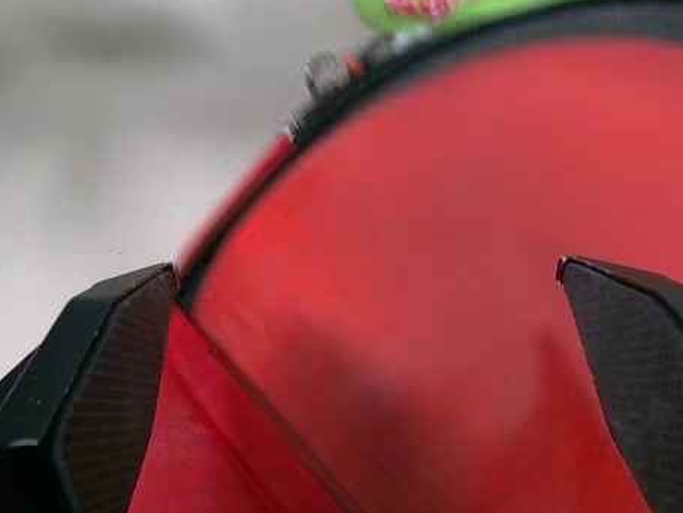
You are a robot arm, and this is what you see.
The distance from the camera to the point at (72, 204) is 188 millimetres.
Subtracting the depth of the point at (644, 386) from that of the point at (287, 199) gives 68 millimetres.
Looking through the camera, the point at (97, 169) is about 194 millimetres away.
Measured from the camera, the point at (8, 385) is 65 millimetres away.
